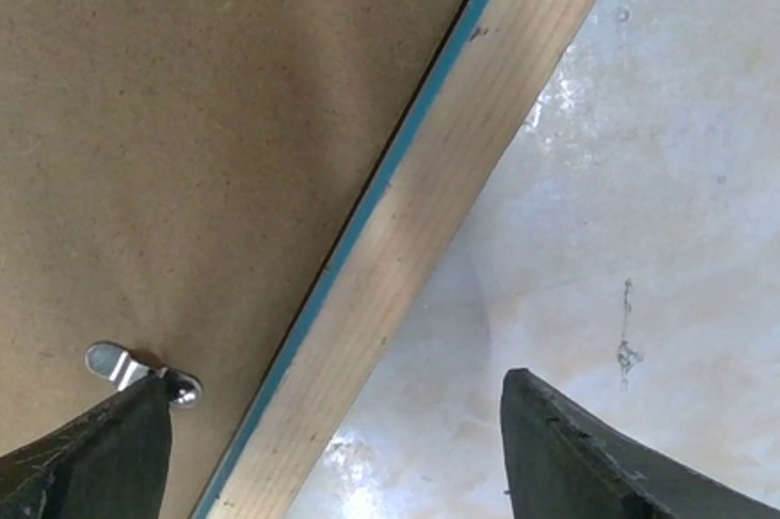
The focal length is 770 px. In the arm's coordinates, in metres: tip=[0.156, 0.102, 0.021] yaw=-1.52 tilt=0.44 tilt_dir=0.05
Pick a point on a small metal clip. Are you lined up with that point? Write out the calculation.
Small metal clip: at (114, 363)
Spot straight below the gripper: (332, 384)
Gap right in the image ≈ -0.045 m
Gap up in the image ≈ -0.002 m
Image right, in the arm's axes = (cos(yaw), sin(yaw)) = (cos(-1.52), sin(-1.52)) = (0.051, -0.999)
Image up, in the arm's axes = (-sin(yaw), cos(yaw)) = (0.999, 0.051)
Move = gap right × image right + gap up × image up = -0.045 × (0.051, -0.999) + (-0.002) × (0.999, 0.051) = (-0.004, 0.045) m
New position = tip + move = (0.156, 0.102) + (-0.004, 0.045) = (0.152, 0.147) m
Distance to move = √((-0.004)² + 0.045²) = 0.045 m
Lined up (within 0.02 m)? 0.045 ≥ 0.02, so no
